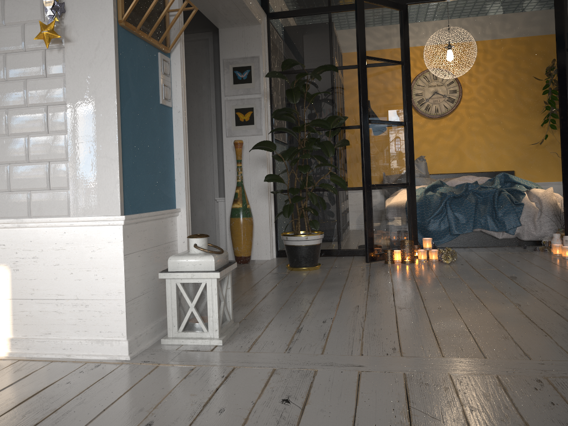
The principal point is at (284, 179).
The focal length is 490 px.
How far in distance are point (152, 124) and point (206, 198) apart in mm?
2822

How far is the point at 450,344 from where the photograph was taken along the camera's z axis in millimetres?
2072

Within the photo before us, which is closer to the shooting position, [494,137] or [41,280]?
[41,280]

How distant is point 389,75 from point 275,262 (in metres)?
1.96

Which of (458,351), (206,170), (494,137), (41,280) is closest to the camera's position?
(458,351)

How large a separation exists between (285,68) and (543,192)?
2.83 m

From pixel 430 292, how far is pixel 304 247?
1.18 m

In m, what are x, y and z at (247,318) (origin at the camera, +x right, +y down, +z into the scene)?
(-0.20, 0.73, 2.60)

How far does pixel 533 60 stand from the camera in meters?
6.80

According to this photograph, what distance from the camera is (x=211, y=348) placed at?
212cm

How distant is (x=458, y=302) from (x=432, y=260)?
1384 mm

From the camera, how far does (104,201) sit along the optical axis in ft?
6.68

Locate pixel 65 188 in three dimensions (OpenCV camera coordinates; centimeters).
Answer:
(-92, 4, 208)

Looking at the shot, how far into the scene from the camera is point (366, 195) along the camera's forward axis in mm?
4159

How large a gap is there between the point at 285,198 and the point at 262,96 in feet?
3.28

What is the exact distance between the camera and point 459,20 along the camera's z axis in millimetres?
6994

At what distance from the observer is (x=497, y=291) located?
2.96 metres

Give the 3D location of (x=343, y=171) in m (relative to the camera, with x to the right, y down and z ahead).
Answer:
(0.56, -0.07, 4.65)

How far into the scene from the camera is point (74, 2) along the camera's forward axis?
2.07m

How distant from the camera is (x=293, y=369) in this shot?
1847 millimetres

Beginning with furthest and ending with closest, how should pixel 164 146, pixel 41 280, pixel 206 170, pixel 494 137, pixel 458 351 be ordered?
1. pixel 494 137
2. pixel 206 170
3. pixel 164 146
4. pixel 41 280
5. pixel 458 351

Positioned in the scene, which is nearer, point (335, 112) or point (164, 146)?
point (164, 146)

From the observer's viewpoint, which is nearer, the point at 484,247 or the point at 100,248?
the point at 100,248
